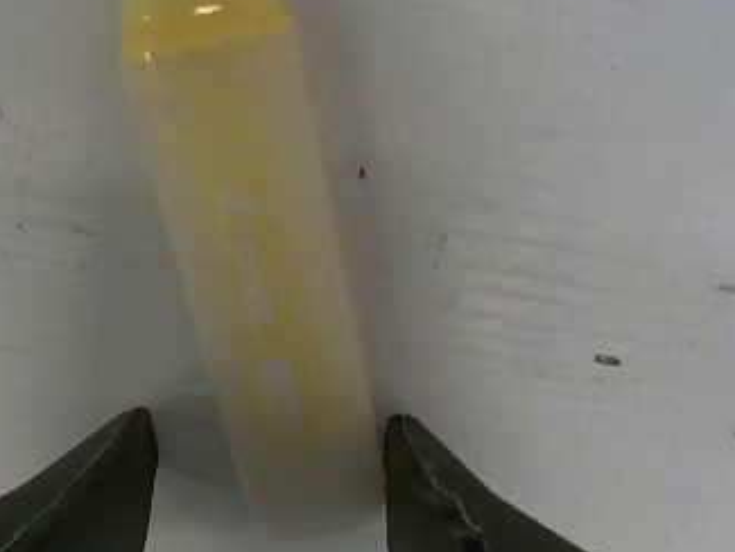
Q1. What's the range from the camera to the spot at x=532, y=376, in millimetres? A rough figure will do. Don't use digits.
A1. One hundred forty-eight millimetres.

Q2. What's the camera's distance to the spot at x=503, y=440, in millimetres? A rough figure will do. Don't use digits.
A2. One hundred fifty-two millimetres.

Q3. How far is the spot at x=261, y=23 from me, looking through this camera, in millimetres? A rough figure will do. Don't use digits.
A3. One hundred nineteen millimetres.

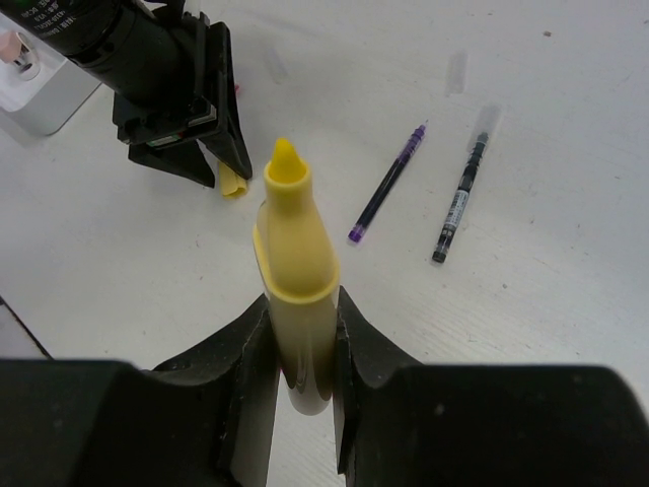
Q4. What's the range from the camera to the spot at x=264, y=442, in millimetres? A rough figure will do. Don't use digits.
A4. Ninety-six millimetres.

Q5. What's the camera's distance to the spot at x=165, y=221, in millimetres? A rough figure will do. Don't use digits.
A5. Three hundred seventy-one millimetres.

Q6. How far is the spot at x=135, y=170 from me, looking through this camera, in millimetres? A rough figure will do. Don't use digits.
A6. Four hundred four millimetres.

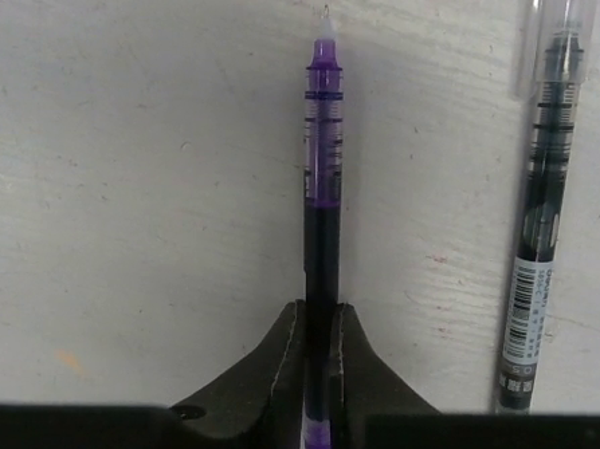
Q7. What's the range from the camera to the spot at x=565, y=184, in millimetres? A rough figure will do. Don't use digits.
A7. One hundred thirty-five millimetres.

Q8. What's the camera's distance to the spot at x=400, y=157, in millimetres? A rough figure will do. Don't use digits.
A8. One hundred thirty-seven millimetres.

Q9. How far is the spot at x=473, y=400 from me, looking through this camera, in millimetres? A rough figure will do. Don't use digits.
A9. One hundred fifty-one millimetres.

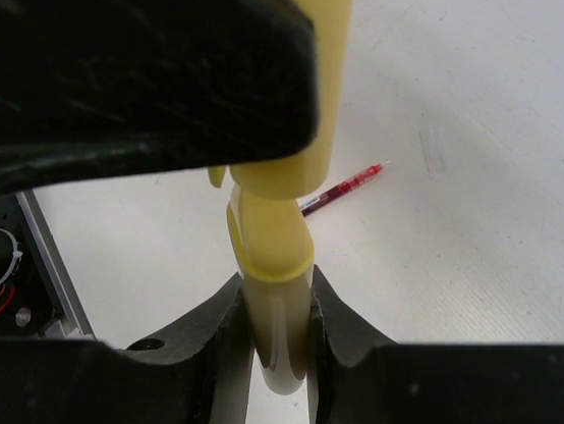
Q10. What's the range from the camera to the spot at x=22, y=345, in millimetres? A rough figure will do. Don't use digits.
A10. Thirty-five millimetres.

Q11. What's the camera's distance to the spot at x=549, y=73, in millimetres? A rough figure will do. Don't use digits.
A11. Three hundred eleven millimetres.

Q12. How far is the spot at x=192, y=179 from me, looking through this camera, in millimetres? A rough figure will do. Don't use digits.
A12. Four hundred one millimetres.

